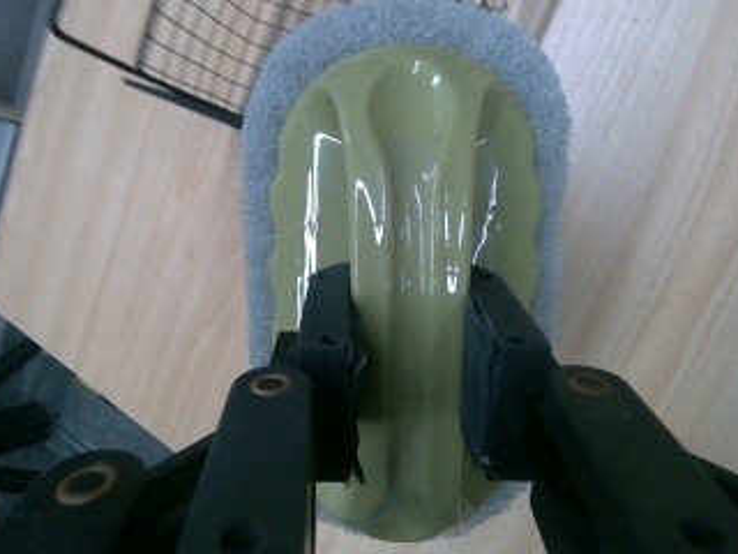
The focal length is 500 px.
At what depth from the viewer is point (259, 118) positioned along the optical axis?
12.2 cm

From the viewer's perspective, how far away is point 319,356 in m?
0.075

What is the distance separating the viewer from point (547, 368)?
0.077 meters

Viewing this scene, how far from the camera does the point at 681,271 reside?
0.724ft

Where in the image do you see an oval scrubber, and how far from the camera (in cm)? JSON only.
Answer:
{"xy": [404, 220], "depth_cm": 8.7}

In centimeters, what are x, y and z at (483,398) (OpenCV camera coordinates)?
(1.8, 1.9, 8.1)

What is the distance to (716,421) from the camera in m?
0.217

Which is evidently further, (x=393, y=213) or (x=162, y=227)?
(x=162, y=227)

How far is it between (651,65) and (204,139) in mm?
254

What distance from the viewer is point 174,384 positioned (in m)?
0.340

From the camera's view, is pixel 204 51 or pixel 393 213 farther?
pixel 204 51

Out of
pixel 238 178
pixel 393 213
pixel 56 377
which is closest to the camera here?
pixel 393 213

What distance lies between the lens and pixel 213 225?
1.059 feet

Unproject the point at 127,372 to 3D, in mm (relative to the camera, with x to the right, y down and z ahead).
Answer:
(-176, 70, 358)

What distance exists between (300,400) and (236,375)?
26.5 cm

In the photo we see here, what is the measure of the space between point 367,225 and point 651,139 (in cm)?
19.2

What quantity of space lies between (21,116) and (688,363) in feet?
5.021

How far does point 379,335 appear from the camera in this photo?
8.9cm
